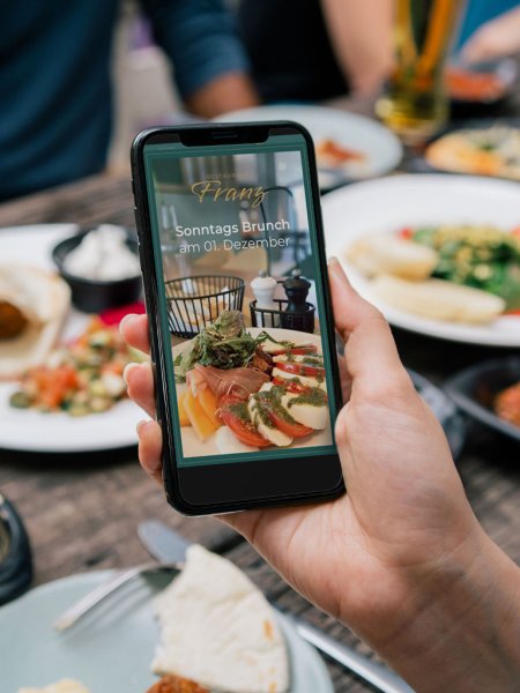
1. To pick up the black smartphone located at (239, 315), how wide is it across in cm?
7.8
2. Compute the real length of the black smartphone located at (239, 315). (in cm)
16.6
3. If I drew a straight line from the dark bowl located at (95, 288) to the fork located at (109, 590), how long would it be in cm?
23.3
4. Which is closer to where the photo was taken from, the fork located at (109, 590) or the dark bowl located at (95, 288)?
fork
